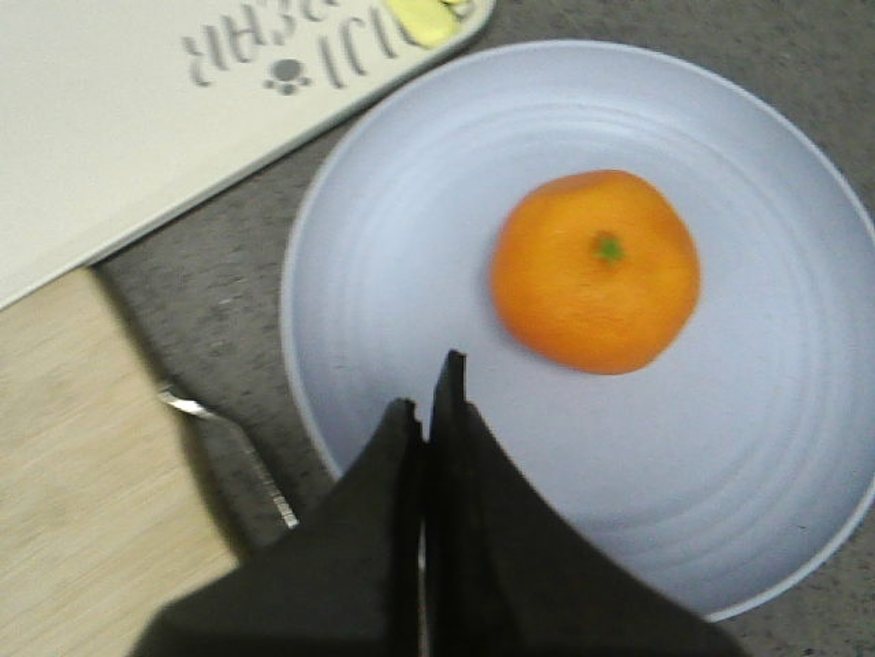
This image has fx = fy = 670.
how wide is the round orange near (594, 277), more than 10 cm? no
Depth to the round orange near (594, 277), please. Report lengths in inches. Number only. 8.5
